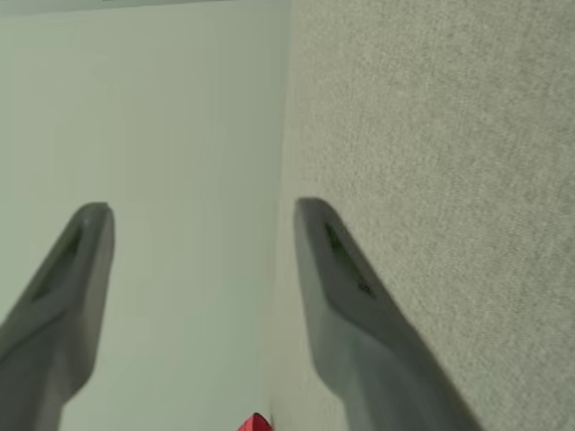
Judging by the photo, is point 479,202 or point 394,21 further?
point 394,21

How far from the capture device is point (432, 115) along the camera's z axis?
0.757 feet

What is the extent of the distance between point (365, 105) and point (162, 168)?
22.65 inches

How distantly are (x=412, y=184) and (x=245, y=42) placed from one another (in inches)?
21.74

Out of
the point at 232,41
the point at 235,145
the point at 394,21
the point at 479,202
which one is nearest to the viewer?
the point at 479,202

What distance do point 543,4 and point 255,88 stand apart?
2.094ft

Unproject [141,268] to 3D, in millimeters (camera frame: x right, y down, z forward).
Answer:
(-228, 84, 913)

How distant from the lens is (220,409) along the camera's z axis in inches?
45.06

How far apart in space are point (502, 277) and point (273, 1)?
607 millimetres

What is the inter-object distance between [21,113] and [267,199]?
1.230ft

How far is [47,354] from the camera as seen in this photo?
8.0 centimetres

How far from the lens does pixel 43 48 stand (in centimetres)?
68.9

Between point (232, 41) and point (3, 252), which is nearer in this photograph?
point (232, 41)

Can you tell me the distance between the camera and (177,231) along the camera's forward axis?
2.919 ft

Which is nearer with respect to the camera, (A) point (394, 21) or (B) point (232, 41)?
(A) point (394, 21)

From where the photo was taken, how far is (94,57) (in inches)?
27.99

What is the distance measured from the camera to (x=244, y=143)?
0.83 m

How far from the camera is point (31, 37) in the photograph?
67.7 cm

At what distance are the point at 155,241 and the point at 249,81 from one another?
0.29 meters

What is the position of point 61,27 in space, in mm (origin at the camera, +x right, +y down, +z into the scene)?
(-275, -231, 680)

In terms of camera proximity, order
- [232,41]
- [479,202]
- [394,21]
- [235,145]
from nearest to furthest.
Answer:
[479,202]
[394,21]
[232,41]
[235,145]

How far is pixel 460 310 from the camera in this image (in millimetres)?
228

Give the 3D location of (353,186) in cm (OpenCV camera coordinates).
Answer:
(3.2, -1.5, 30.8)
